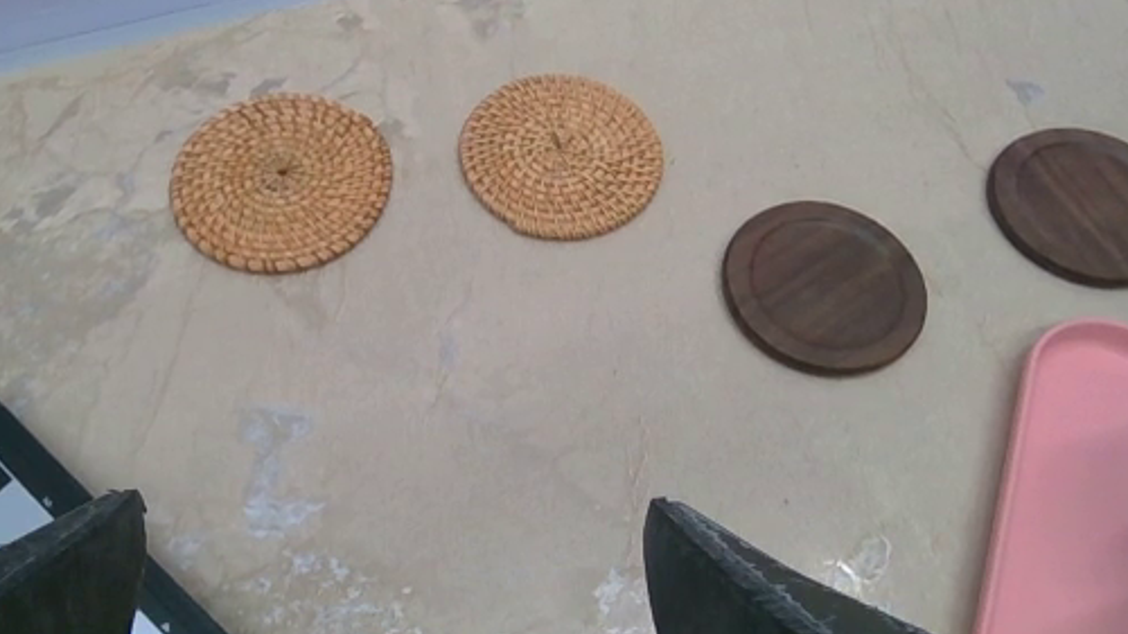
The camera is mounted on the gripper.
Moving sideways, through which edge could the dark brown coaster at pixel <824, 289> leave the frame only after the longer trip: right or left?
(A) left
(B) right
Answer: A
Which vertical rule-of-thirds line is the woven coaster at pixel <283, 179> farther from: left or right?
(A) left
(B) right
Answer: B
